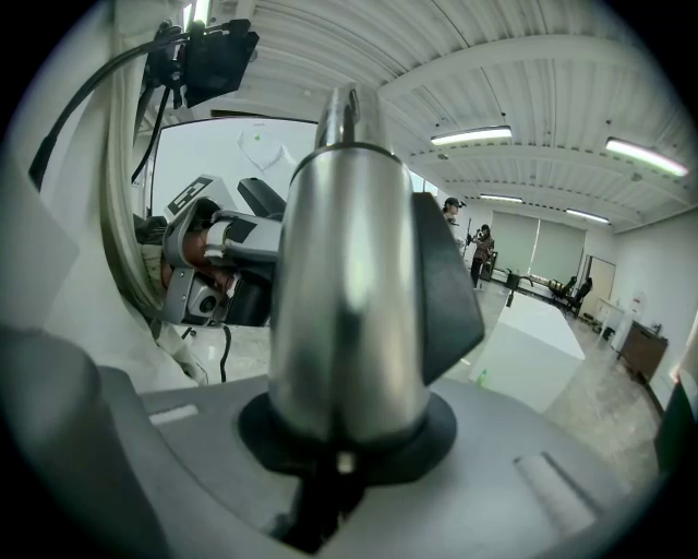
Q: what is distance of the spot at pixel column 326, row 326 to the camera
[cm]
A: 9.4cm
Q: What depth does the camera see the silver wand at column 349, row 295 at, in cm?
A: 9.4cm
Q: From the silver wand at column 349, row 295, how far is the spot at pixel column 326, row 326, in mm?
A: 23mm
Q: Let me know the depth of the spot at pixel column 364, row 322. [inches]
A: 3.7in
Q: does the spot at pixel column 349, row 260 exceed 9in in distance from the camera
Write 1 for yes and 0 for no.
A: 0
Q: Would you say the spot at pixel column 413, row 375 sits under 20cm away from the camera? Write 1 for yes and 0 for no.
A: 1
